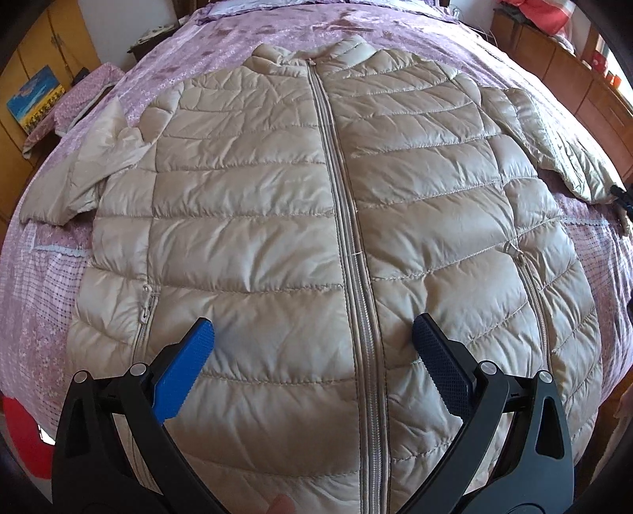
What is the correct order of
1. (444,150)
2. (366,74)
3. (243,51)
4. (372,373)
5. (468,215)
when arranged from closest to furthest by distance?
(372,373), (468,215), (444,150), (366,74), (243,51)

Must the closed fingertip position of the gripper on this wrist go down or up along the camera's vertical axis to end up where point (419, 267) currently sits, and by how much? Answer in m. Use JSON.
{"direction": "up", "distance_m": 0.027}

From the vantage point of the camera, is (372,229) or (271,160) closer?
(372,229)

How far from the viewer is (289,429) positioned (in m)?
0.083

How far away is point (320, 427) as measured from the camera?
3.27 inches

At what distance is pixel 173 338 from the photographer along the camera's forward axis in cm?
11.0

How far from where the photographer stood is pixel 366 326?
0.351ft

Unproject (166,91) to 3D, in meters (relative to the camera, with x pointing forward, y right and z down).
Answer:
(0.219, -0.191, -0.211)

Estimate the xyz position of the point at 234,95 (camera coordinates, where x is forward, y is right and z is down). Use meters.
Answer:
(0.218, -0.087, -0.176)

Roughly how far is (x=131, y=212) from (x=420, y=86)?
311mm

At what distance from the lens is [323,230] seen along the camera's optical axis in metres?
0.136

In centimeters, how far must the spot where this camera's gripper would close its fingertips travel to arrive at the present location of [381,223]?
6.6

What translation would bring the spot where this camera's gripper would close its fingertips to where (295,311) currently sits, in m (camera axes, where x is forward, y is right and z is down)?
(-0.019, -0.008, -0.007)

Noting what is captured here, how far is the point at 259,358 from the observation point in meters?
0.100

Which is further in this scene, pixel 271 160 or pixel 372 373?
pixel 271 160

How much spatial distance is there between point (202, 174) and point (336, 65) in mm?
219

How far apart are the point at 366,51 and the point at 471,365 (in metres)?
0.348

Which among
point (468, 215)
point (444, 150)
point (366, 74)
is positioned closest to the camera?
point (468, 215)

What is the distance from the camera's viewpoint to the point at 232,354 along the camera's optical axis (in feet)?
0.334

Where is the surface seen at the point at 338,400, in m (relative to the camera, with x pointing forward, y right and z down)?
(0.089, 0.011, 0.063)

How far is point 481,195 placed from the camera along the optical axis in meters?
0.138

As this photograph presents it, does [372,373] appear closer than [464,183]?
Yes

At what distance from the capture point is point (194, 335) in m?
0.090

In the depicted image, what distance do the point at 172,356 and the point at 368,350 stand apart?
82 mm

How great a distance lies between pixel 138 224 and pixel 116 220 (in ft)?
0.095

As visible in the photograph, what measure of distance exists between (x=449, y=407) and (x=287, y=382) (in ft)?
0.220

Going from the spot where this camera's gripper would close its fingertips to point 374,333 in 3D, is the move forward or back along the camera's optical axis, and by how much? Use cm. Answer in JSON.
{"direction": "back", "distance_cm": 2.6}
